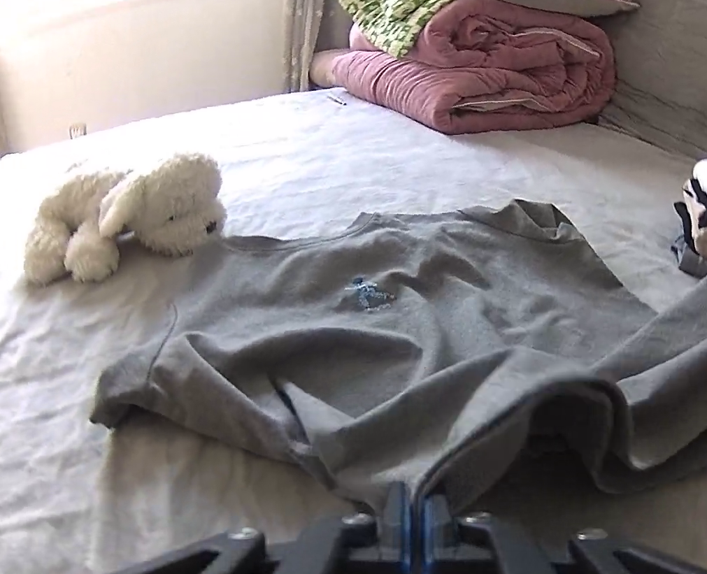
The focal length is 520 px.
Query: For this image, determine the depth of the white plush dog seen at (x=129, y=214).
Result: The white plush dog seen at (x=129, y=214) sits about 55.2 cm away.
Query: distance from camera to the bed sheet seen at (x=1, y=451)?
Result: Depth: 32.8 cm.
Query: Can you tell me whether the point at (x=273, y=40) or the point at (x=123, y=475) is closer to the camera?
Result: Pretty sure it's the point at (x=123, y=475).
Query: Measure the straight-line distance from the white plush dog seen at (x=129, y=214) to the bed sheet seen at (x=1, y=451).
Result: Looks like 30.3 cm.
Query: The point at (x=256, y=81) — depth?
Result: The point at (x=256, y=81) sits about 243.6 cm away.
